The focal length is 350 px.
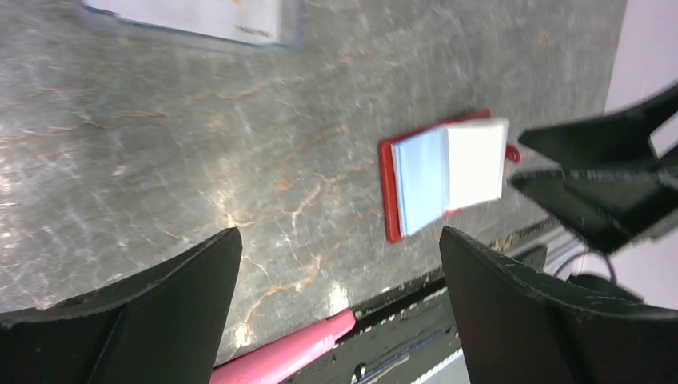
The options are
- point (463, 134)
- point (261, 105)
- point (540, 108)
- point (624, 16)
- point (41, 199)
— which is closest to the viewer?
point (41, 199)

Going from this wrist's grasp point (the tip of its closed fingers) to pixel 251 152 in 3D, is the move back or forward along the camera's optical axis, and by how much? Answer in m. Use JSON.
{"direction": "forward", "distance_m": 0.092}

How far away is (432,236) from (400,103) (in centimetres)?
15.7

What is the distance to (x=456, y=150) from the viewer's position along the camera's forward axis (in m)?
0.352

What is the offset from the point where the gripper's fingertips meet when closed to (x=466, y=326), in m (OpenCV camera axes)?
(0.044, 0.027, -0.031)

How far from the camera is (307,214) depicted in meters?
0.282

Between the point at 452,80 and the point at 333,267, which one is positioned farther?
the point at 452,80

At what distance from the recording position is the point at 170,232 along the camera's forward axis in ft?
0.729

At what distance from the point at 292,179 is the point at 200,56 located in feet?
0.341

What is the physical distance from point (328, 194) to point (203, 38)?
144 millimetres

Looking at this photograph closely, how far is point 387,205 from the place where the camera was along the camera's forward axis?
328mm

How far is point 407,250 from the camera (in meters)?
0.369

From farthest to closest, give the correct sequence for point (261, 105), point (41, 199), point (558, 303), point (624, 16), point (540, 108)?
1. point (624, 16)
2. point (540, 108)
3. point (261, 105)
4. point (41, 199)
5. point (558, 303)

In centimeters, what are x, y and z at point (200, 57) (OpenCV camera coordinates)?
(-8.8, -8.3, 20.8)

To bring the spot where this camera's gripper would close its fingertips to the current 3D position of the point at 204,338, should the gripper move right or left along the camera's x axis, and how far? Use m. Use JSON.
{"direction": "left", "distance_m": 0.042}

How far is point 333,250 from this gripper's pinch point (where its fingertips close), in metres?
0.161

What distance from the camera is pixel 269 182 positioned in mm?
255

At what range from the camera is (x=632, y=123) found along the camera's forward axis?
263mm

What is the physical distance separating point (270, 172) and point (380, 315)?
0.211 m

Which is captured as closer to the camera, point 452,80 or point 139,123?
point 139,123

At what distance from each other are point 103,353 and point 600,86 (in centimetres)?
72.1

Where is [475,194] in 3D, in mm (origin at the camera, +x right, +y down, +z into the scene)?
(142, 1, 378)

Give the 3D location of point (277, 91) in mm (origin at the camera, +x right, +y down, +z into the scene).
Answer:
(-48, -72, 242)

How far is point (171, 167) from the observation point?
0.214 m

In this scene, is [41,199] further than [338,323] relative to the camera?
No

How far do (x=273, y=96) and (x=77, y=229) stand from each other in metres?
0.142

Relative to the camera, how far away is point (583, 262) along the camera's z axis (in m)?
0.657
